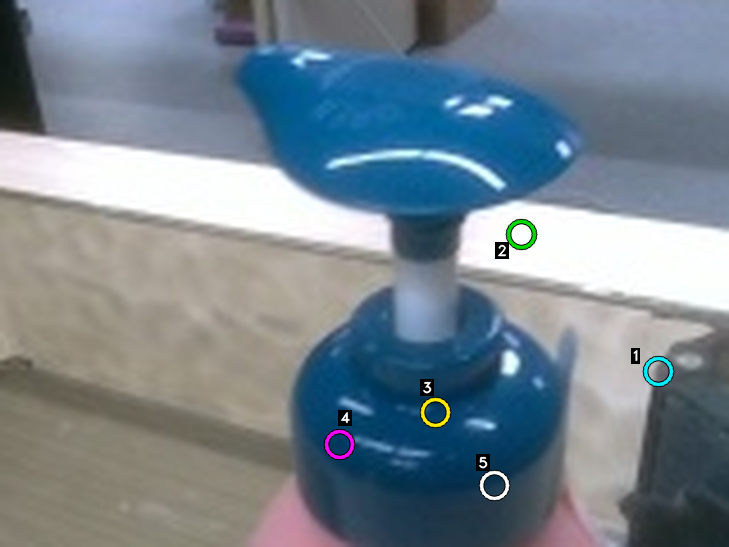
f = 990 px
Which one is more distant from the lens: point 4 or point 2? Point 2.
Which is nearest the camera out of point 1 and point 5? Point 5.
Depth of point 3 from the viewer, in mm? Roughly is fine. Around 128 mm.
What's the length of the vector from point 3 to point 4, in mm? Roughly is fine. Around 13 mm.
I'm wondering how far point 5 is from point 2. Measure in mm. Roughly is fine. Around 301 mm.
